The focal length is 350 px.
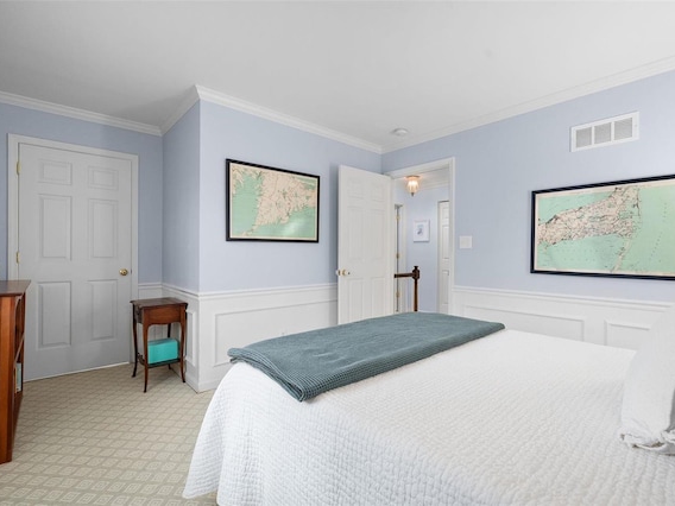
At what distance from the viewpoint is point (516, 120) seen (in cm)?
315

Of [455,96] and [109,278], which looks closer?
[455,96]

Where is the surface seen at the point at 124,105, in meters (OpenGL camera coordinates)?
(-1.93, 1.34, -3.22)

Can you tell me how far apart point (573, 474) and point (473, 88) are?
2839 millimetres

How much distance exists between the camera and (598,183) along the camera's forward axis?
267 centimetres

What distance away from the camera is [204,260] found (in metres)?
3.00

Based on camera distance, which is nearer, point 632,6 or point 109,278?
point 632,6

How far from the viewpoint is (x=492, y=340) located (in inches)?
72.8

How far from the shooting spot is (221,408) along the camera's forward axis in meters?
1.44

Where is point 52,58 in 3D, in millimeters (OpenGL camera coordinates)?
(-1969, 1347, -2478)

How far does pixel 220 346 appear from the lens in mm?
3095

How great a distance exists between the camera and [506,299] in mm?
3193

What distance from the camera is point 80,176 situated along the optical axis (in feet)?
11.3

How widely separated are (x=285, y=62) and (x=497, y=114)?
2.01m

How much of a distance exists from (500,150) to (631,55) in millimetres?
1107

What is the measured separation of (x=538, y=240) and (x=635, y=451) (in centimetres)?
250

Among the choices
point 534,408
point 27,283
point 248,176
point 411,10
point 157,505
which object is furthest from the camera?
point 248,176

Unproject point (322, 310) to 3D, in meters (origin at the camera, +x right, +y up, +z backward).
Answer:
(-0.16, -0.63, -3.84)

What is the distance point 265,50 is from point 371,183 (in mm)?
2030

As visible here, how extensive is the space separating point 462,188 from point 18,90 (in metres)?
4.04

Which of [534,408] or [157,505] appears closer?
[534,408]

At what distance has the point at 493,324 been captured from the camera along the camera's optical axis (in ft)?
6.66

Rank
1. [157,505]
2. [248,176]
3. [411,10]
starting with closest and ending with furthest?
[157,505]
[411,10]
[248,176]
